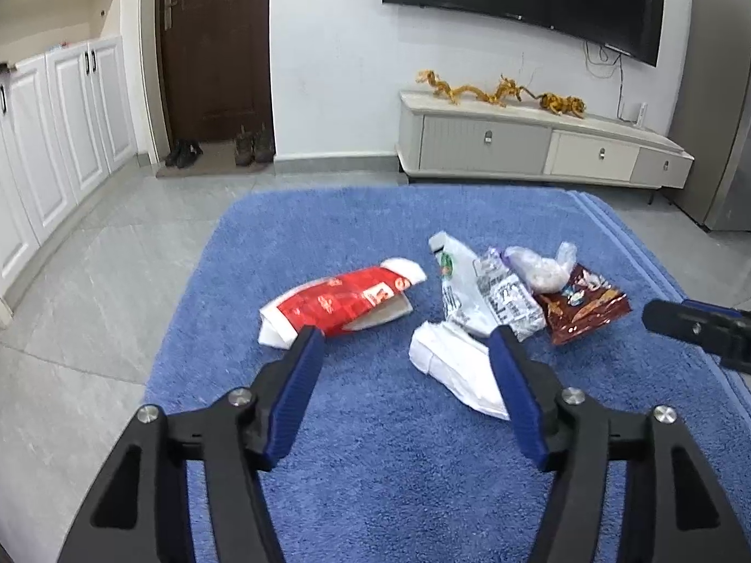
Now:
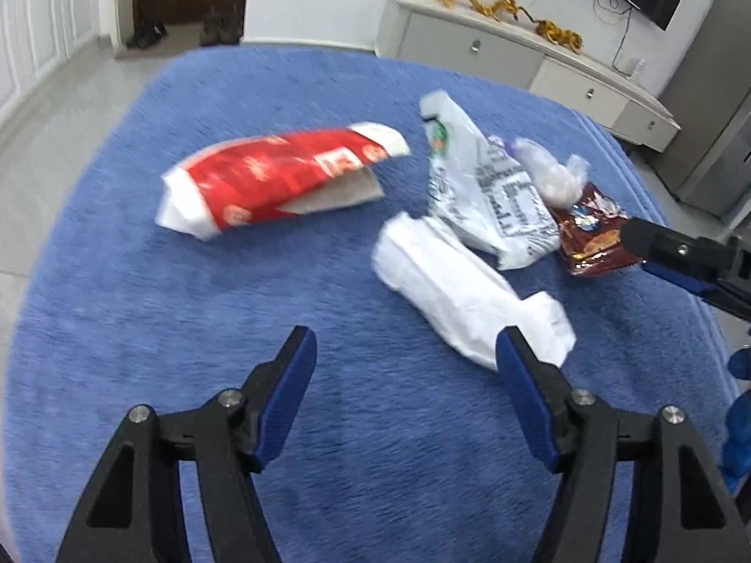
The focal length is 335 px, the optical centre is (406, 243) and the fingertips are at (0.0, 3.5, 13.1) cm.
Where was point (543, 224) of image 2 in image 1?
[530, 311]
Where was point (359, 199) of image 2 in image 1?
[396, 315]
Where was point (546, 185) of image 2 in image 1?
[536, 278]
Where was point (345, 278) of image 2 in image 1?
[392, 369]
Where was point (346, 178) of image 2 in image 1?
[385, 303]
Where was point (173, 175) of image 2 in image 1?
[267, 310]
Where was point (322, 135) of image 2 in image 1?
[364, 274]
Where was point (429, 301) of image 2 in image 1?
[447, 377]
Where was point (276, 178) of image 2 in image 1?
[339, 309]
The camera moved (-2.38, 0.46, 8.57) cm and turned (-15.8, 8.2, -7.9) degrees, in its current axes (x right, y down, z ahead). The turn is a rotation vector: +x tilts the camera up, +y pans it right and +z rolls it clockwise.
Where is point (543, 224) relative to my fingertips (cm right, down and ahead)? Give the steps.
Same point in image 1: (530, 311)
Lens distortion: small
With the camera's turn undone = (530, 311) rotated by (15.8, -8.2, 7.9) degrees = (472, 229)
Parallax in x = 472 - 543 = -71 px
Pixels from centre = 472 - 406 = 66 px
Depth = (focal length * move right - pixels from centre * move ahead) / parallax = (335 * (-2.38) - 66 * 8.57) / (-71) = (-797.3 - 565.62) / (-71) = -1362.92 / (-71) = 19.2 cm
Right of the camera ~ 8.3 cm
Down from the camera ~ -1.2 cm
Offset = (right, down, depth) - fingertips = (8.3, -1.2, 19.2) - (0.0, 3.5, 13.1) = (8.3, -4.7, 6.1) cm
If I closed now, would that point be between the fingertips? no
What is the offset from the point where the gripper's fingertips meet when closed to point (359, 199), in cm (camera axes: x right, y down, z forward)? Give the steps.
Same point in image 1: (396, 315)
Lens distortion: too large to triangulate
Depth ~ 19.2 cm
Right of the camera = (x - centre x) * depth / focal length = (359 - 406) * 19.2 / 335 = -2.7 cm
Down from the camera = (y - centre y) * depth / focal length = (199 - 243) * 19.2 / 335 = -2.5 cm
Offset = (right, down, depth) - fingertips = (-2.7, -2.5, 19.2) - (0.0, 3.5, 13.1) = (-2.7, -6.0, 6.1) cm
If I closed now, would that point be between the fingertips? no
